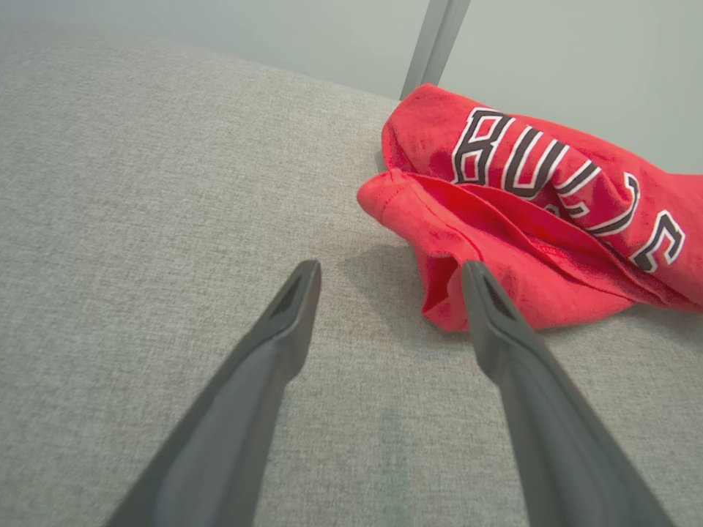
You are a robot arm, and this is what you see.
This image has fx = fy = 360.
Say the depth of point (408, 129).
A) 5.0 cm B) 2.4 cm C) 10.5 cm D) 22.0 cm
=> D
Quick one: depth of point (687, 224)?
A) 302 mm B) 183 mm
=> B
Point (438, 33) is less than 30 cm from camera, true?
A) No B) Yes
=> A
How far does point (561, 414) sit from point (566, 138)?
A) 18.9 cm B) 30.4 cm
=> A
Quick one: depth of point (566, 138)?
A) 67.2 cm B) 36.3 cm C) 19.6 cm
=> C
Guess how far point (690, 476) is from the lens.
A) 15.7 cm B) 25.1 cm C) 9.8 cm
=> A
